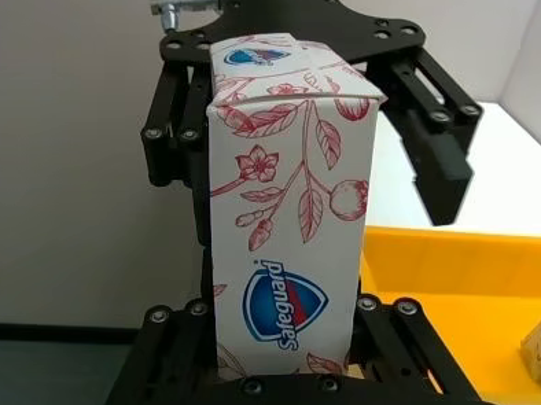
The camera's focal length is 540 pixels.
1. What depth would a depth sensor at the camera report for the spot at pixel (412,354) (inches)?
5.6 inches.
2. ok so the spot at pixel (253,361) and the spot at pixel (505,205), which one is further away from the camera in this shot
The spot at pixel (505,205).
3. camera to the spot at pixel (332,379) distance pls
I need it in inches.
4.8 inches.
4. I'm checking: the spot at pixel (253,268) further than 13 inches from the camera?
No.
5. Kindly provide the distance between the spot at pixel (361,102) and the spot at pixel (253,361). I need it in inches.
2.9 inches.
